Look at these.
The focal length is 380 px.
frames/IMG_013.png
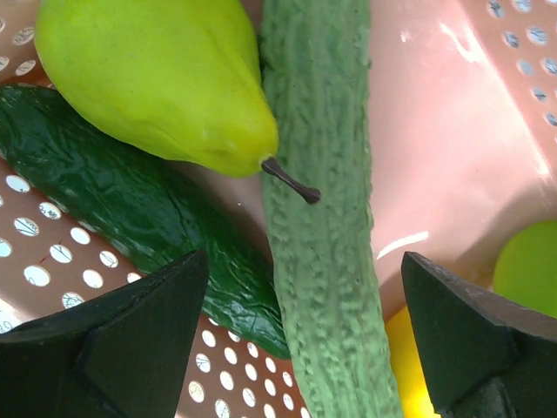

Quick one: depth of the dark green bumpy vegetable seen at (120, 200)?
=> Maybe 154 millimetres.
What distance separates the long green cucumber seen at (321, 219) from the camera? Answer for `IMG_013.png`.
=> Somewhere near 143 millimetres.
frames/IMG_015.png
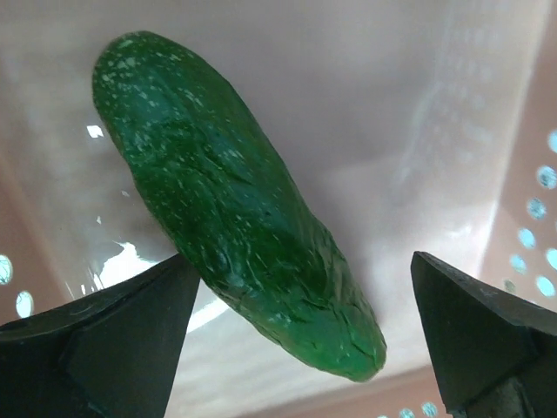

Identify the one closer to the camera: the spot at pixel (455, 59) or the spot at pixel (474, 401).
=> The spot at pixel (474, 401) sits closer.
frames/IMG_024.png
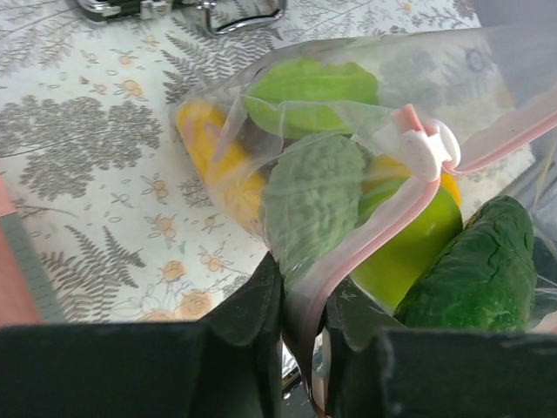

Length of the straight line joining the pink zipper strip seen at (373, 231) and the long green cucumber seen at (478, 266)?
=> Approximately 52 millimetres.
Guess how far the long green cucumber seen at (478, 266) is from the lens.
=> Depth: 127 millimetres.
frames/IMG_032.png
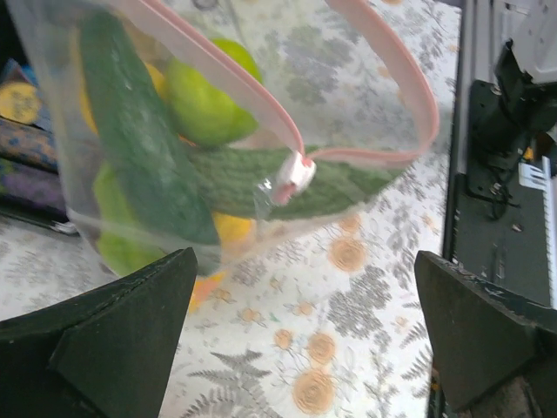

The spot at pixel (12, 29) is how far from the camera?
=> 486 millimetres or so.
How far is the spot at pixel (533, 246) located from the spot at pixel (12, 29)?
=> Roughly 693 millimetres.
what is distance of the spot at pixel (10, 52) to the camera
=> Its depth is about 478 millimetres.
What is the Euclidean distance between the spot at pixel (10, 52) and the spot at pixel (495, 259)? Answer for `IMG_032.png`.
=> roughly 635 millimetres
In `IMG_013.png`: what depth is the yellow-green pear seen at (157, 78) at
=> Estimated at 110 millimetres.
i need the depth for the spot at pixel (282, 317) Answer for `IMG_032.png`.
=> Looks like 387 millimetres.
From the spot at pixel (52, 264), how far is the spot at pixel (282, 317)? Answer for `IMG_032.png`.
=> I'd say 242 millimetres.
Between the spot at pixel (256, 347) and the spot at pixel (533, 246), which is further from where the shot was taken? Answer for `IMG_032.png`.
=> The spot at pixel (533, 246) sits farther back.
